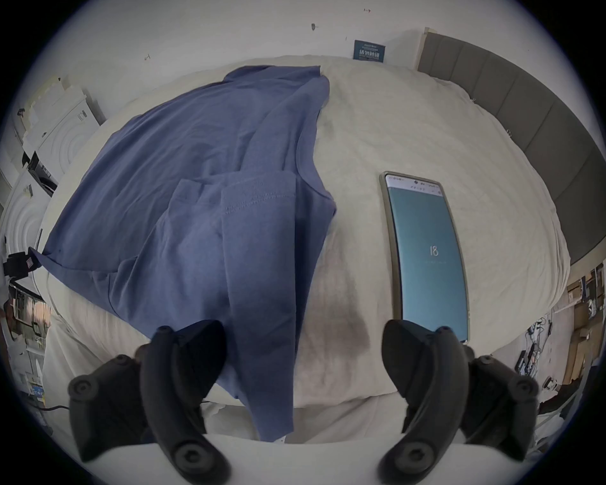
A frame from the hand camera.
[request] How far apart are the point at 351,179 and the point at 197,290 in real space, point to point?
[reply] 18.1 centimeters
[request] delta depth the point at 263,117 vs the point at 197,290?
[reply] 6.0 centimeters
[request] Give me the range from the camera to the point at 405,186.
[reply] 15.7 centimeters
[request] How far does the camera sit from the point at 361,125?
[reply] 20.3 centimeters
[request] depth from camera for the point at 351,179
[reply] 16.2 centimeters
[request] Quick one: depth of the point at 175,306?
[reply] 14.8 centimeters
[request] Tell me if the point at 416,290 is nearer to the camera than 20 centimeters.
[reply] yes
